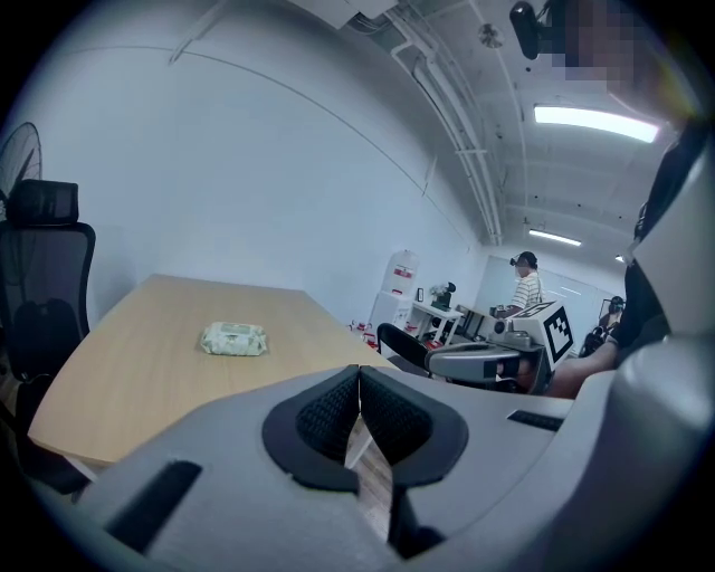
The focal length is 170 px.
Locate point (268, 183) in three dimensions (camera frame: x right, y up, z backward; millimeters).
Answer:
(-572, 637, -918)

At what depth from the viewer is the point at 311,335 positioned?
67.8cm

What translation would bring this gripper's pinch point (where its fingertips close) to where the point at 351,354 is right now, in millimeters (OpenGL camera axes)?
(-34, -228, -519)

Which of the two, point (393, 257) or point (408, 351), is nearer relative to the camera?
point (408, 351)

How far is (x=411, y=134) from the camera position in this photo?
151.4 centimetres

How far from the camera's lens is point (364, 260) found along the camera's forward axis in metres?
1.619

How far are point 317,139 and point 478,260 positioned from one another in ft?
16.381

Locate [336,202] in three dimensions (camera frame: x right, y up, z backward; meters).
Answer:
(-0.168, 0.639, -1.263)

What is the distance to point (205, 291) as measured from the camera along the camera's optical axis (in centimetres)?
70.0

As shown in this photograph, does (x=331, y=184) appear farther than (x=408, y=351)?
Yes

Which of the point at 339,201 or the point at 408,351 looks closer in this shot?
the point at 408,351

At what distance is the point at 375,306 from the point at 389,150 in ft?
5.420

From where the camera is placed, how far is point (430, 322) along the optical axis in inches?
123.69

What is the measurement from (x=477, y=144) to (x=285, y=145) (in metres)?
2.011

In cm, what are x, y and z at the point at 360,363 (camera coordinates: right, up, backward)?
(0.8, -29.9, -58.7)

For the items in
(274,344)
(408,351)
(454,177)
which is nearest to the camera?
(274,344)

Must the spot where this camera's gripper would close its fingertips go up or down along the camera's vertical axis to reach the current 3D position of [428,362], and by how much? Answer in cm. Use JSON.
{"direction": "down", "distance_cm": 3.7}

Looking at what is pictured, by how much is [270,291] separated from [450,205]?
111.60 inches

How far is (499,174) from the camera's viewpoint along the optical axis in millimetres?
2226

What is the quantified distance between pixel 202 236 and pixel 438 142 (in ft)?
9.403

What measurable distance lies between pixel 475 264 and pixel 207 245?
5.317 meters

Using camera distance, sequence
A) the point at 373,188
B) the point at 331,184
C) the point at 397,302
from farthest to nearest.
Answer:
the point at 397,302 → the point at 373,188 → the point at 331,184

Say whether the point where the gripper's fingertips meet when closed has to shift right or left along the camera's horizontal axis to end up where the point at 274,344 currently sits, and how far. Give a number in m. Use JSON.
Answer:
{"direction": "left", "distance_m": 0.301}

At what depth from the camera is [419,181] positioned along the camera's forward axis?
5.927ft

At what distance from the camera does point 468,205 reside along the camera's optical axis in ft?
9.510

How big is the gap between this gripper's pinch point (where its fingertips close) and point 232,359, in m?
0.491

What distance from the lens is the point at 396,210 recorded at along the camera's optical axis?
1693 millimetres
